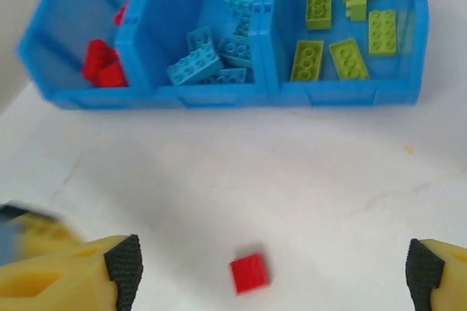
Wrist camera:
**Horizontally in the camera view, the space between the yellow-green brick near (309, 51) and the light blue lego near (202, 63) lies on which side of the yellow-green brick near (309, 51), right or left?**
left

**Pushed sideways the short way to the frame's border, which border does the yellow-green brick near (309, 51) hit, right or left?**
right

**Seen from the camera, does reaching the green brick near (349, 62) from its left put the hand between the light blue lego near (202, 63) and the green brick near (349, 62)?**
yes

